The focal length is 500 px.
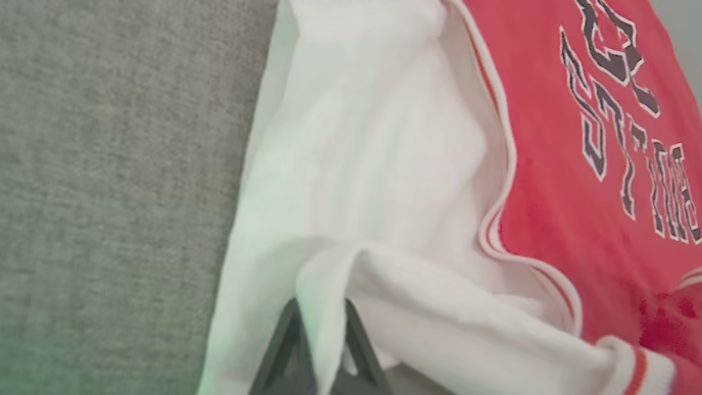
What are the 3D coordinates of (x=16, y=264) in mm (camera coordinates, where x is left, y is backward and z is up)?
(53, -76, -11)

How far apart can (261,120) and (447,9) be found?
77mm

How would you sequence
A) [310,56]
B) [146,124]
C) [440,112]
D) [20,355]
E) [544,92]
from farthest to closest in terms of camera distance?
[544,92] > [440,112] > [310,56] > [146,124] > [20,355]

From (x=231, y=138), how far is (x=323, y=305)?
4.4 centimetres

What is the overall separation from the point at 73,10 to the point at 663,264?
26.1cm

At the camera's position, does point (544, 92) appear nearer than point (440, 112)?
No

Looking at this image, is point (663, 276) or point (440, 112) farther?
point (663, 276)

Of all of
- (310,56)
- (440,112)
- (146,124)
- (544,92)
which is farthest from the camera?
(544,92)

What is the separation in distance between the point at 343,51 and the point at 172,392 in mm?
87

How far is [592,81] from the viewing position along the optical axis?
9.83 inches

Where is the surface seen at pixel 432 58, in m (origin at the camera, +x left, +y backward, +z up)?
(-0.024, -0.156, 0.041)

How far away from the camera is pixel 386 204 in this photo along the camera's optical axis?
5.10 inches

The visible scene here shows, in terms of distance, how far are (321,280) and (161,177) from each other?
0.121ft

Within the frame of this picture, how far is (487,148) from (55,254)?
12.1cm

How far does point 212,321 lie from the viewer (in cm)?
9.5

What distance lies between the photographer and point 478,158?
15.3 centimetres

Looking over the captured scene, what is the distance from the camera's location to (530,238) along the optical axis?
164 millimetres

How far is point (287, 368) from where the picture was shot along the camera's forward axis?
0.260ft

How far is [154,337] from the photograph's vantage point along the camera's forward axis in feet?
0.285

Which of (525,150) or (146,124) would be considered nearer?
(146,124)

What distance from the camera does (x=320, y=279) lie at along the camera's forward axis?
9.2 centimetres

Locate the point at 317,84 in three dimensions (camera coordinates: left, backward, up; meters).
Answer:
(0.008, -0.123, 0.027)

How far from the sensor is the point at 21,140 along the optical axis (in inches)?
3.25
